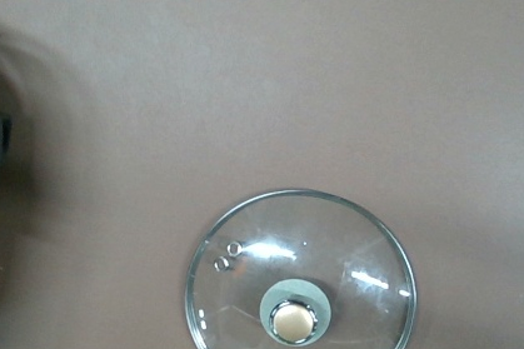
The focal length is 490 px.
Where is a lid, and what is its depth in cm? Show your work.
Pixel: (300, 289)
Endpoints: (186, 298), (415, 298)
Size in pixels = 415 - 186 = 229 px
Physical size ~ 24.4 cm
Depth = focal length * physical size / size in pixels = 490 * 24.4 / 229 = 52.2 cm
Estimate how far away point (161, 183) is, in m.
0.51
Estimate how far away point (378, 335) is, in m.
0.52
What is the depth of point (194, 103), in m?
0.48
